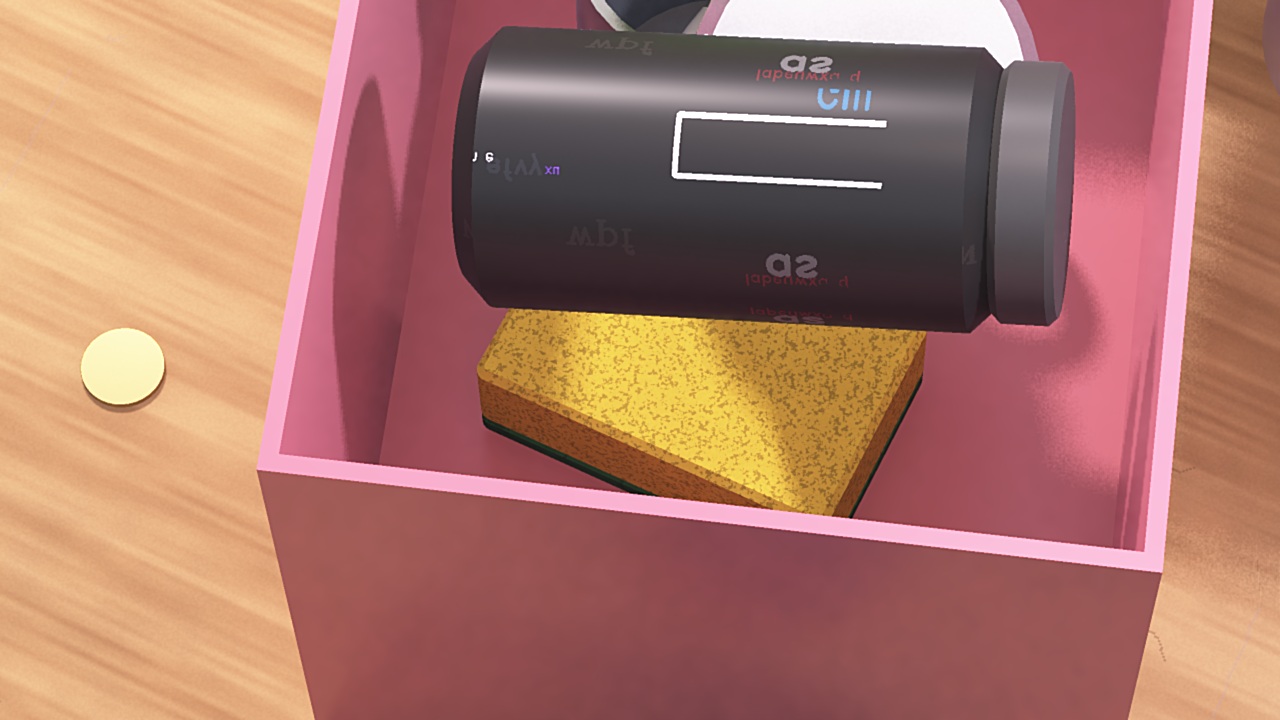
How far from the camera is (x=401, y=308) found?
1.199 meters

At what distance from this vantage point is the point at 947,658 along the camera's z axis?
3.461 feet

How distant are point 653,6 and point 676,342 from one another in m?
0.117

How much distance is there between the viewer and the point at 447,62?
1237 millimetres

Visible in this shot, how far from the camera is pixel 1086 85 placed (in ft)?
4.039

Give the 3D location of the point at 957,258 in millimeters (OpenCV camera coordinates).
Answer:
(71, -23, 1017)

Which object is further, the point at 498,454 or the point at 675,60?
the point at 498,454

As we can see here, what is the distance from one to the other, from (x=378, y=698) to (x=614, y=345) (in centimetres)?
10.9

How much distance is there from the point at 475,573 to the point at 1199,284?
25.7 centimetres

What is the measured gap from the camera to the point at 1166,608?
1.170 m

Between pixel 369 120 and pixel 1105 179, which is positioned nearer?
pixel 369 120

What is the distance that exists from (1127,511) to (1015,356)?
0.101 metres

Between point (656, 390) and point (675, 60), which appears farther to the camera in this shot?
point (656, 390)

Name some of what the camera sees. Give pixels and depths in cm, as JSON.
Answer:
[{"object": "jar", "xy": [763, 179], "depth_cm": 102.0}, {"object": "coin", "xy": [123, 367], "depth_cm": 120.1}]

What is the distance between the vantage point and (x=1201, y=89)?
104.1cm

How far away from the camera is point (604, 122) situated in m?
1.027

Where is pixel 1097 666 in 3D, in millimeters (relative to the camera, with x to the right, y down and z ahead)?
(105, 70, 1047)

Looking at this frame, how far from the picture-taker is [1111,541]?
117.5 centimetres
